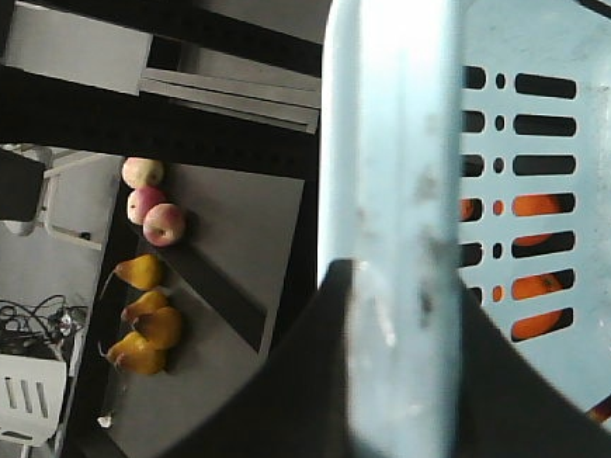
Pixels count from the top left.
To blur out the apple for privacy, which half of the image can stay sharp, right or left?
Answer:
right
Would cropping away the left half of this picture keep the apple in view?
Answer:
no
